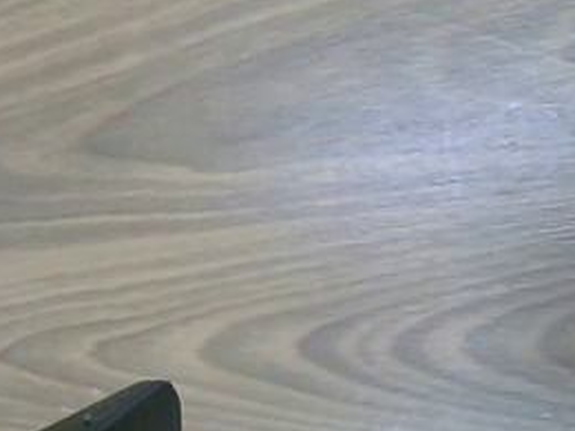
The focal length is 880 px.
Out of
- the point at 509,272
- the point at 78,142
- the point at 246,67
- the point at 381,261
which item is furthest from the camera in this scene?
the point at 78,142

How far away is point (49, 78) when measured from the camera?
29.4cm

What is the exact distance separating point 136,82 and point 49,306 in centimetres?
8.0

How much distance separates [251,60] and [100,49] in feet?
0.184

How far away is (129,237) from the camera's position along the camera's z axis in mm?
278

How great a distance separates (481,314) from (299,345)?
0.055 meters

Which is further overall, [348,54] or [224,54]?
[224,54]

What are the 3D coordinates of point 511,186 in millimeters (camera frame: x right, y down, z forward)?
(54, -7, 206)

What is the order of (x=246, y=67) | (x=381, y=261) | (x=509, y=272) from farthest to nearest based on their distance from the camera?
(x=246, y=67) > (x=381, y=261) > (x=509, y=272)

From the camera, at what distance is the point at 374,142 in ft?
0.745

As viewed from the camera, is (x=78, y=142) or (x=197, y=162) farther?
(x=78, y=142)

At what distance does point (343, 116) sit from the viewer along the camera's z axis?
0.232m

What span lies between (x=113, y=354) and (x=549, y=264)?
0.145m

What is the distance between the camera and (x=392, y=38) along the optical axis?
0.223m

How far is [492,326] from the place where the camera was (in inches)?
8.24

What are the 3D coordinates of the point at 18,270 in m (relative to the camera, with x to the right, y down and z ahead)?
(-0.086, 0.019, 0.307)

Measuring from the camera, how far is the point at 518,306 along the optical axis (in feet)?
0.674

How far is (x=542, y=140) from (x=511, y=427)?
7.1 centimetres

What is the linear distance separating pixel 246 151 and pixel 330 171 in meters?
0.028

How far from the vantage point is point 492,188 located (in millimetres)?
209

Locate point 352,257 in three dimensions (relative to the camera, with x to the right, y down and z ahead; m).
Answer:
(0.017, 0.011, 0.232)

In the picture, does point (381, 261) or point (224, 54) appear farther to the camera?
point (224, 54)

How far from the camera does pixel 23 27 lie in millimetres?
300
